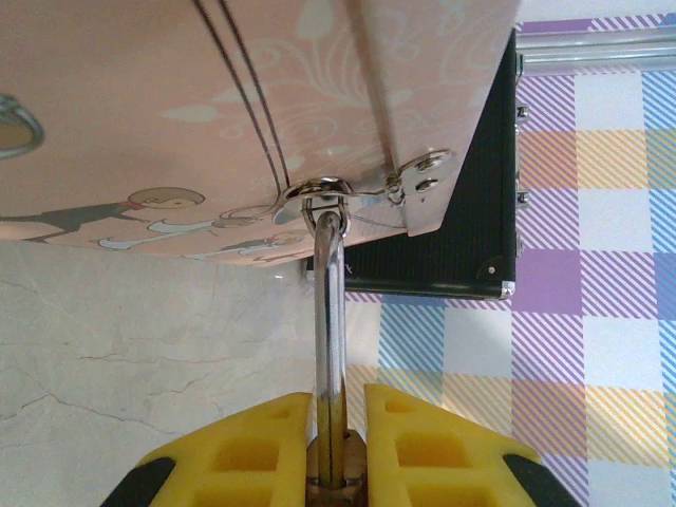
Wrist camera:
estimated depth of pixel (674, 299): 52.3 cm
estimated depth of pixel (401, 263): 40.9 cm
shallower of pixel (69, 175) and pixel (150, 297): pixel (69, 175)
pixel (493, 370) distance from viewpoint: 54.6 cm
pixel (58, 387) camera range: 14.5 cm
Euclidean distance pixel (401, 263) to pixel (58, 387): 31.4 cm
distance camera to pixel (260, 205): 9.7 cm
